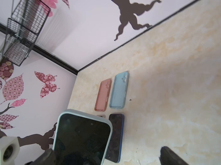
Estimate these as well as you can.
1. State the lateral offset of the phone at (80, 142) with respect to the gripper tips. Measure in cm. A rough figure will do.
Left: 3cm
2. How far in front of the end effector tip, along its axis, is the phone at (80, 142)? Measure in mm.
41mm
